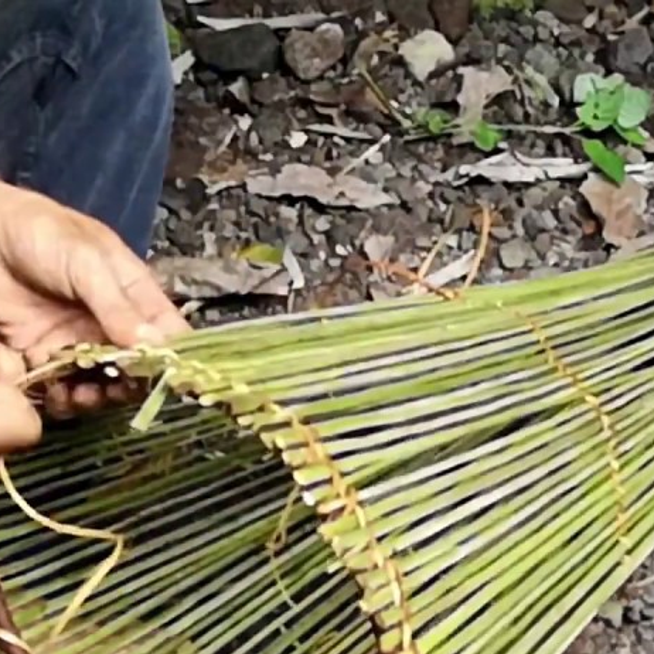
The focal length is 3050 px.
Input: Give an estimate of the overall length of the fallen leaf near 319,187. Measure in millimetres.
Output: 126 millimetres
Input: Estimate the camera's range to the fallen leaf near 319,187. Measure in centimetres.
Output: 254 centimetres
